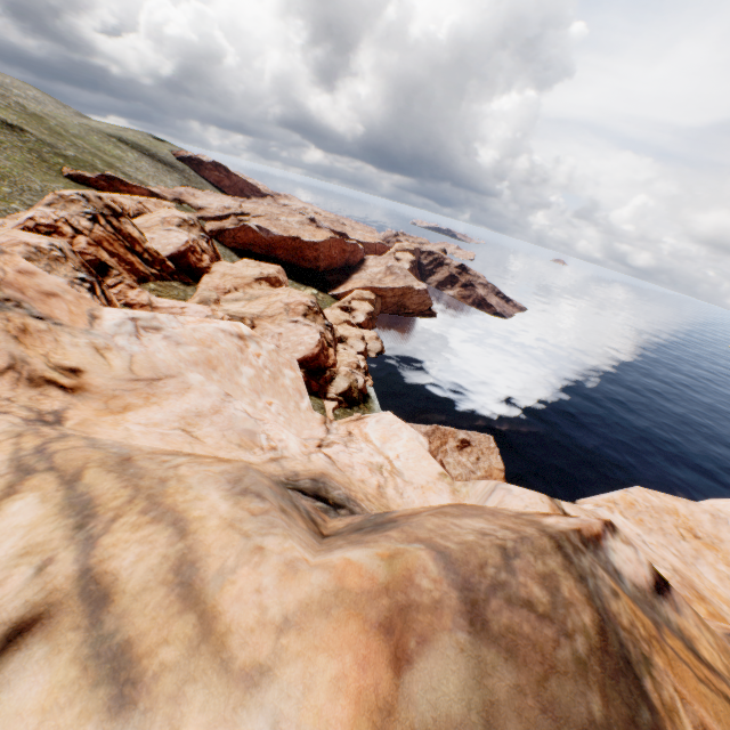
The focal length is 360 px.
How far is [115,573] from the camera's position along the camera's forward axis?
367 cm

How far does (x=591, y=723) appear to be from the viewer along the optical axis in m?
3.01

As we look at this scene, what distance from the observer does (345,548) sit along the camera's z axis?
179 inches

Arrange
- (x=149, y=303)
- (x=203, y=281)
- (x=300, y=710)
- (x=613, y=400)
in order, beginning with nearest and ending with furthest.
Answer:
1. (x=300, y=710)
2. (x=149, y=303)
3. (x=203, y=281)
4. (x=613, y=400)

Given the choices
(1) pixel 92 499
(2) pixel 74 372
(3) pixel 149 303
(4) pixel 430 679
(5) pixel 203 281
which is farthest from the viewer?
(5) pixel 203 281

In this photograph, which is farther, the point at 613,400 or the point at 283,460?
the point at 613,400

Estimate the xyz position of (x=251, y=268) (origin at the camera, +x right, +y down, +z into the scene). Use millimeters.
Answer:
(-19191, -16298, 61719)

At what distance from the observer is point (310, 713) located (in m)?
2.82

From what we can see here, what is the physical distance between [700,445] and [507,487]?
264 ft

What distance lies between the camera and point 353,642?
329 cm

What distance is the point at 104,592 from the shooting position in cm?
348

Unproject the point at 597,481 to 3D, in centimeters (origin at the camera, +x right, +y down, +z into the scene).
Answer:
(3066, 1545, 4822)

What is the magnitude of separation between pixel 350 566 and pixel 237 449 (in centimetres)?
650

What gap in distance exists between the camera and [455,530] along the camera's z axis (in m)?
4.89

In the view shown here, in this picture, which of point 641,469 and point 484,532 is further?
point 641,469

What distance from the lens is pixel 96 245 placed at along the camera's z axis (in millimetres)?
39406

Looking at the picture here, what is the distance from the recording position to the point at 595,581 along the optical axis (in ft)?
14.3

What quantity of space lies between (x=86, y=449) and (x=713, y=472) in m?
82.1

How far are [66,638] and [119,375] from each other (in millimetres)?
7981

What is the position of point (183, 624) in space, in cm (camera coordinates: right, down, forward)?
(-163, 232, 326)

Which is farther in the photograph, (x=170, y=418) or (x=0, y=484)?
(x=170, y=418)

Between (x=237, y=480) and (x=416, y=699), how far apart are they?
11.9 feet

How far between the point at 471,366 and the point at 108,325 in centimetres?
6567
